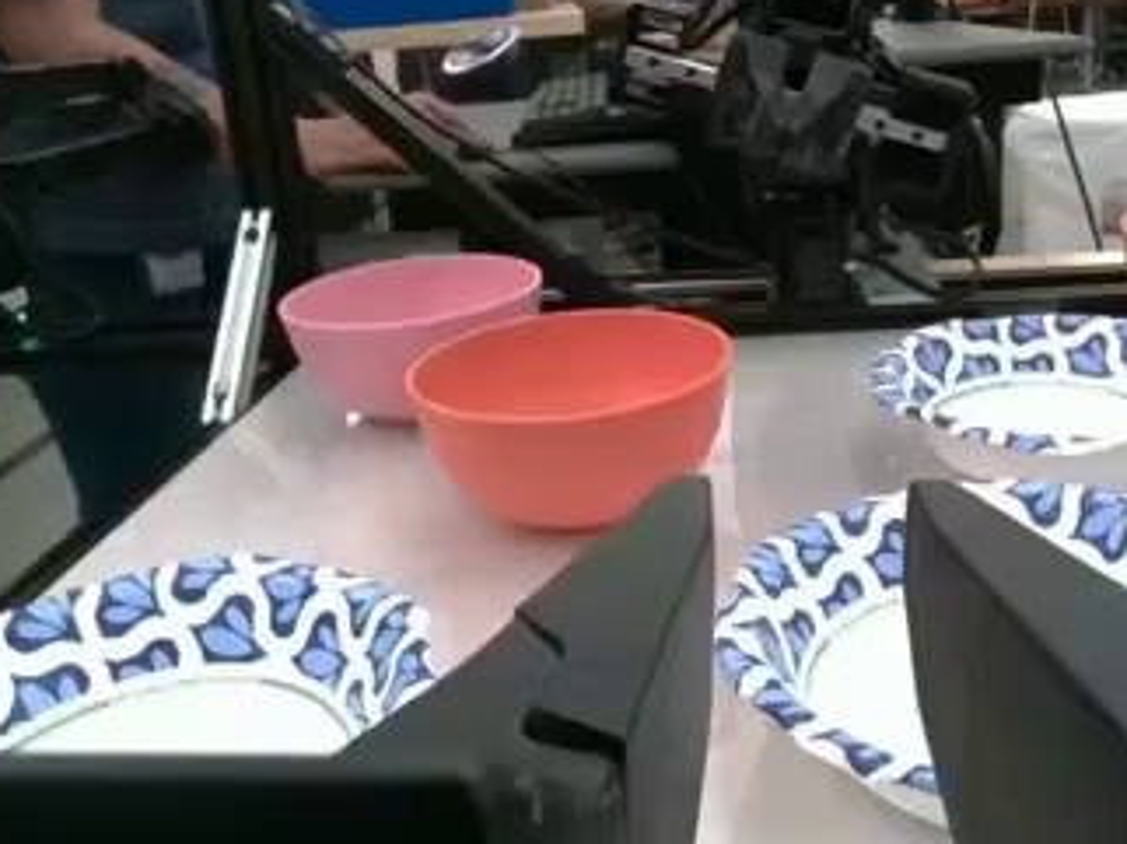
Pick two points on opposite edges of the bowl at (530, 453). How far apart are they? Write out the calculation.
True size ≈ 13.4 cm
Edge pixels: (421, 418), (719, 418)
Size in pixels = 719 - 421 = 298 px
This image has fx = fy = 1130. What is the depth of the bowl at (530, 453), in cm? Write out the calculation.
Distance from the camera = focal length * true size / size in pixels = 1130 * 13.4 / 298 = 50.8 cm
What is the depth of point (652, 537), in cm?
8.9
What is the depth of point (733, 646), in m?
0.361
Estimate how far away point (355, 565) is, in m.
0.524
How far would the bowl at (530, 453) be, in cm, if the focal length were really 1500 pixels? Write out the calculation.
Distance from the camera = focal length * true size / size in pixels = 1500 * 13.4 / 298 = 67.4 cm
